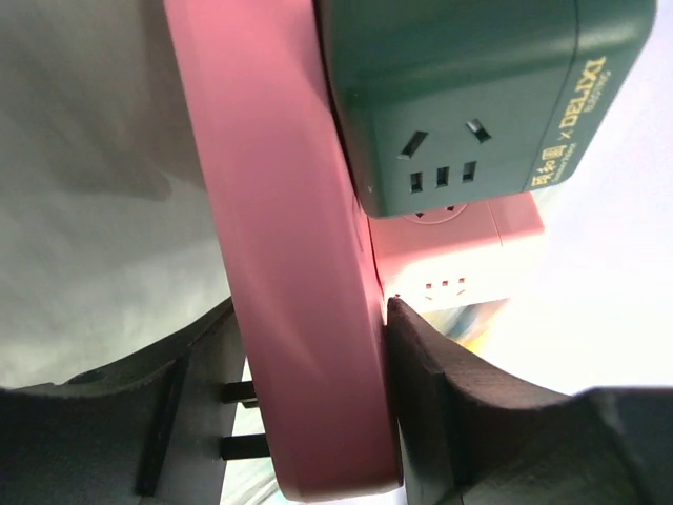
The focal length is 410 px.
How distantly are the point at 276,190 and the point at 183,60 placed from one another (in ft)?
0.106

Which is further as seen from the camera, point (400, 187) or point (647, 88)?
point (647, 88)

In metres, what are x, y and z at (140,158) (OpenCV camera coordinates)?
(-0.059, -0.029, 0.124)

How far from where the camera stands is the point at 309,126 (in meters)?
0.086

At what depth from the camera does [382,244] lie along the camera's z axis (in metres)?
0.155

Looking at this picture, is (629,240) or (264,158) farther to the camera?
(629,240)

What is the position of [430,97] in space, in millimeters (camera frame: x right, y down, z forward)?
(17, -29, 74)

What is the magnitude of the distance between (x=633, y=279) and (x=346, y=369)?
0.553m

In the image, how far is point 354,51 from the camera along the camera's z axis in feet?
0.236

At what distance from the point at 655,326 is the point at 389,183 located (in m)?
0.610

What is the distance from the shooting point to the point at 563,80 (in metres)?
0.073

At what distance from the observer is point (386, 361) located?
111 mm

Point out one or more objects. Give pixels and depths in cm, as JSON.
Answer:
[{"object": "dark green cube socket", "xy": [463, 95], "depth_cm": 7.4}, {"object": "pink slab-shaped plug", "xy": [284, 263], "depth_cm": 9.2}, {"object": "pink cube", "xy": [452, 247], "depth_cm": 15.0}]

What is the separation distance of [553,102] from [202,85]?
7.0 centimetres

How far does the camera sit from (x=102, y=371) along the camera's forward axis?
0.079 metres

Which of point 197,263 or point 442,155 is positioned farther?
point 197,263

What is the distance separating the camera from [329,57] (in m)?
0.076

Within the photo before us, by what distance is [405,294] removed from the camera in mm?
164
